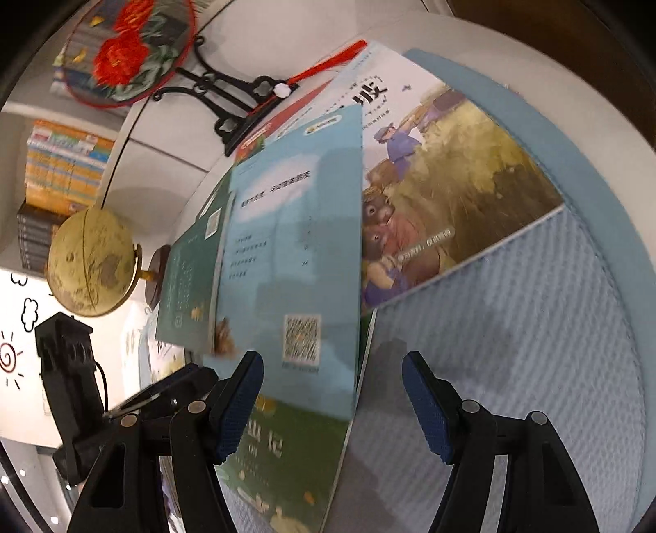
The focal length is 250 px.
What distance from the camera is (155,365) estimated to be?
348 mm

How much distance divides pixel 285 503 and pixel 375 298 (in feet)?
0.601

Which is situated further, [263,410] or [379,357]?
[263,410]

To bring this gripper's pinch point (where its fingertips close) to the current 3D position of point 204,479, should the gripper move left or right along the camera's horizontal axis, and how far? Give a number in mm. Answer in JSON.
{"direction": "left", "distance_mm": 33}

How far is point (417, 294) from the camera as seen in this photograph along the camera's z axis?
128 millimetres

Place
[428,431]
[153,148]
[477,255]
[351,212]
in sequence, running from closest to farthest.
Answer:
[428,431] < [477,255] < [351,212] < [153,148]

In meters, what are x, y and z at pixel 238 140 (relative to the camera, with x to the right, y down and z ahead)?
(-0.140, -0.229, 0.325)

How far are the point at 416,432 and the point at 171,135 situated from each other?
0.495 m

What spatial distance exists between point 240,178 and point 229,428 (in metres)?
0.255

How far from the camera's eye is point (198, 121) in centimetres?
30.6

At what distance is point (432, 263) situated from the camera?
0.124m

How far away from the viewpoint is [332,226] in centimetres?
16.3

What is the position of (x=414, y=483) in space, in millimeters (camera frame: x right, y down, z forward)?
(48, 110, 106)

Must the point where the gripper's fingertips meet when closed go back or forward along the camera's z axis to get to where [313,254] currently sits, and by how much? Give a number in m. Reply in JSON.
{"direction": "forward", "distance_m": 0.037}

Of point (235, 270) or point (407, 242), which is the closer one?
point (407, 242)

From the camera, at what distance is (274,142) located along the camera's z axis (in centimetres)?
23.3

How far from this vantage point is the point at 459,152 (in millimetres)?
120

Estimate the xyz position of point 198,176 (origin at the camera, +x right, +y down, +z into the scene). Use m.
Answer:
(-0.249, -0.215, 0.402)

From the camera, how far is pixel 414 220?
0.436 ft

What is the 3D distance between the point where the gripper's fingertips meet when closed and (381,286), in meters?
0.048

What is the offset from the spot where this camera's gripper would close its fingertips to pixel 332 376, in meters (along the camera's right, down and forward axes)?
(0.000, 0.015, 0.015)

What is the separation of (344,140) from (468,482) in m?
0.213

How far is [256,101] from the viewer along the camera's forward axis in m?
0.290

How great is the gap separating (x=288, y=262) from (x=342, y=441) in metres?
0.126

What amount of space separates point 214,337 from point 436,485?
0.713 ft

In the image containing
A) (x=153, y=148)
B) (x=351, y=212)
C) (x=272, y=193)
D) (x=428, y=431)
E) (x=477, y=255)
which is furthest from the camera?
(x=153, y=148)
